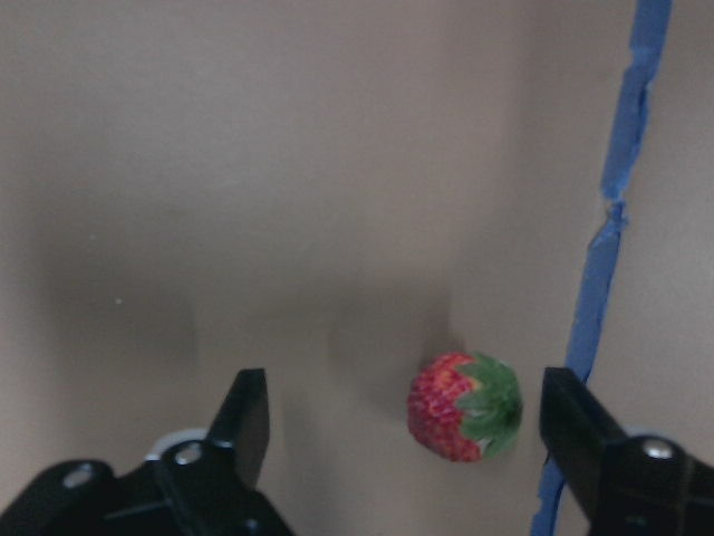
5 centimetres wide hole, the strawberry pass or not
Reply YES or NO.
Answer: YES
